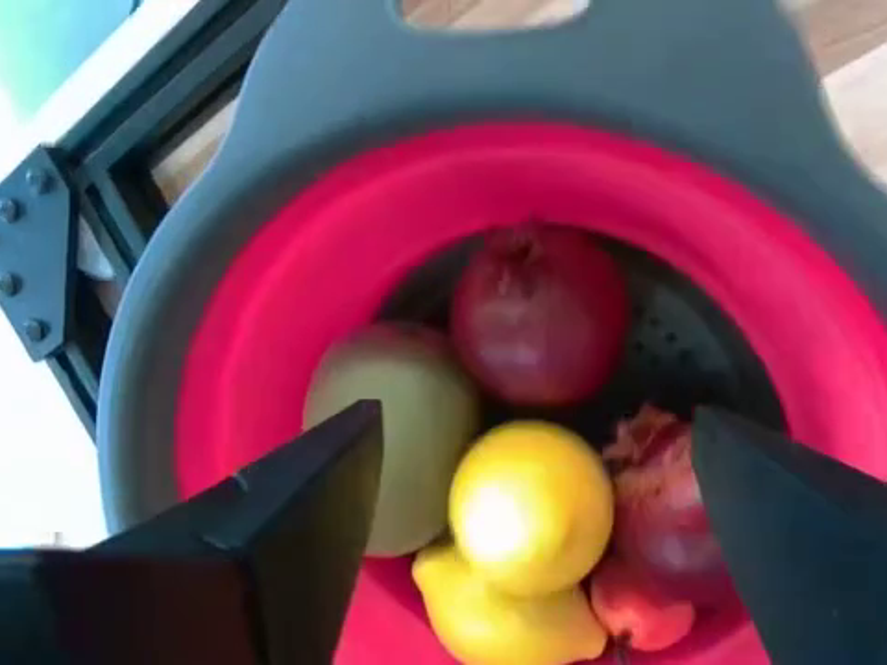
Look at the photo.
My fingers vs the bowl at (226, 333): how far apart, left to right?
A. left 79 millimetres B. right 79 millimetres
A

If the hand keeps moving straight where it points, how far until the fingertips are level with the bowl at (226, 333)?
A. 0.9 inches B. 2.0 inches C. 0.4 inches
B

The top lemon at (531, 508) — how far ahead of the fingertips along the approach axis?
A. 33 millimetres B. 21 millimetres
B

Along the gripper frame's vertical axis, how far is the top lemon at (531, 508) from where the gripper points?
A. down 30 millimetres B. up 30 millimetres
A

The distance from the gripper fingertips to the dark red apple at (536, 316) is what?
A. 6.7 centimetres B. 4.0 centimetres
B

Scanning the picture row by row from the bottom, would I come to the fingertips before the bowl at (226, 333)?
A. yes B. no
A

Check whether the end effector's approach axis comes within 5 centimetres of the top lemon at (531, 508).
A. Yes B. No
A

